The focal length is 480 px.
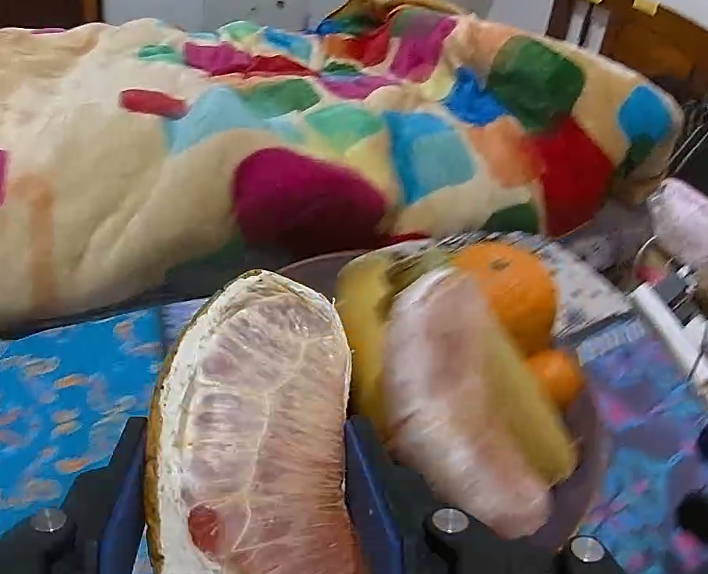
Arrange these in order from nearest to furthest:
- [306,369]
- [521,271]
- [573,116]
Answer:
[306,369], [521,271], [573,116]

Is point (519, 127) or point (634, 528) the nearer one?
point (634, 528)

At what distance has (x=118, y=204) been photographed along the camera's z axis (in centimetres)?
38.3

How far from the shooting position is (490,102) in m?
0.677

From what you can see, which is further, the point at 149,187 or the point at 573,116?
the point at 573,116

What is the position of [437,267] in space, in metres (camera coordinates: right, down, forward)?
(0.033, -0.008, 0.188)

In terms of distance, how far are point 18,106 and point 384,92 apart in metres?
0.460

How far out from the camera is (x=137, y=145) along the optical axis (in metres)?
0.418

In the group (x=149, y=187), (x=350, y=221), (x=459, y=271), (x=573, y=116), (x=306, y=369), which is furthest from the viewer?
(x=573, y=116)

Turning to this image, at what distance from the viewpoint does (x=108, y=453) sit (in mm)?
176

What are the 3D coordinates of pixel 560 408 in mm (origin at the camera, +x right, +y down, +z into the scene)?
(98, 54, 203)

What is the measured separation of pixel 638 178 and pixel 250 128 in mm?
629

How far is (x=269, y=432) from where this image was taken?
4.10 inches

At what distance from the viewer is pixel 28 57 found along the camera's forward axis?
0.534 metres

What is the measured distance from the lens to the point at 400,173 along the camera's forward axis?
1.719ft

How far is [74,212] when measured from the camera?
1.186 ft

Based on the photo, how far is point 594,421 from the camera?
209 mm

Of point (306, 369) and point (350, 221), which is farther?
point (350, 221)

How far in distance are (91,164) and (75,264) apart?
0.104 m

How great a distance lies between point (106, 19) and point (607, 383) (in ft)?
6.491

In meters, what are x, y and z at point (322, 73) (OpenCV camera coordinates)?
(-0.046, -0.404, 0.845)

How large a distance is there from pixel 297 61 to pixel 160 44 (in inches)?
10.59

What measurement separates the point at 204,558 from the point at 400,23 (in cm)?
98.1
